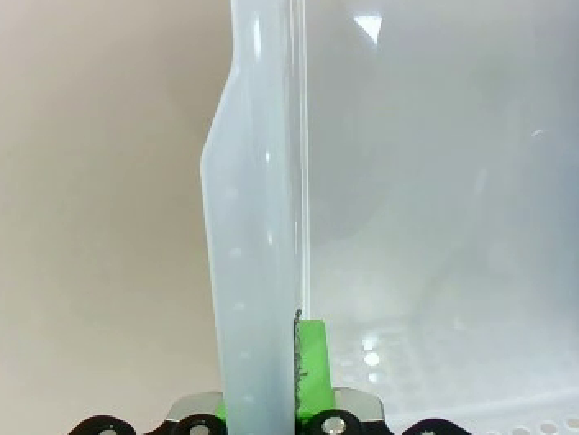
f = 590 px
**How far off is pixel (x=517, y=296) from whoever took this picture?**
23.0 cm

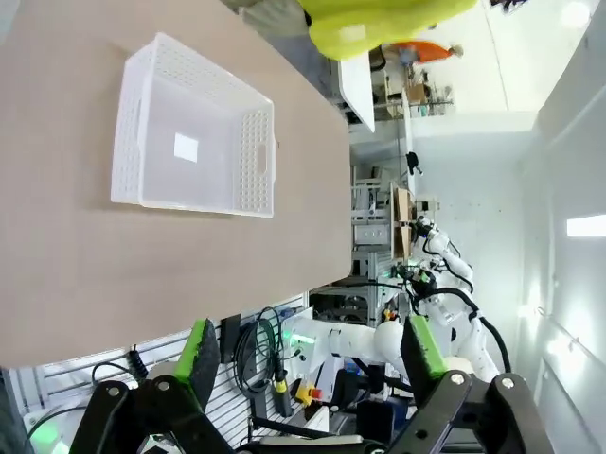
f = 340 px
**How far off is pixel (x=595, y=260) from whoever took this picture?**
199.3 cm

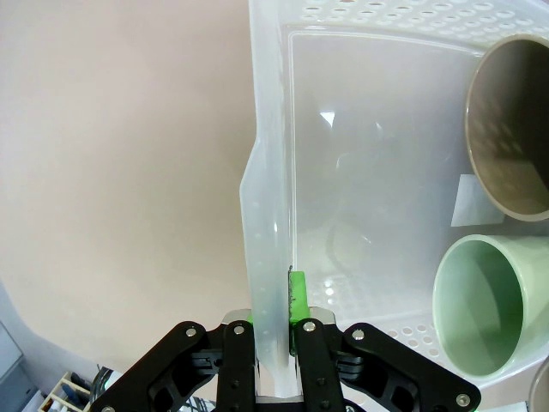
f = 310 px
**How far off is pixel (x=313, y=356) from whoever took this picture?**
9.2 cm

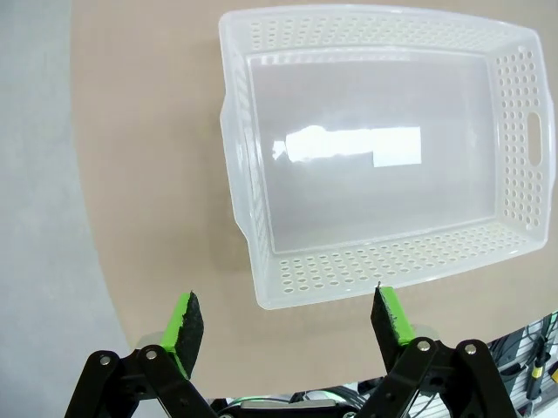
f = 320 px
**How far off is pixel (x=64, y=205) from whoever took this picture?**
76.7 cm

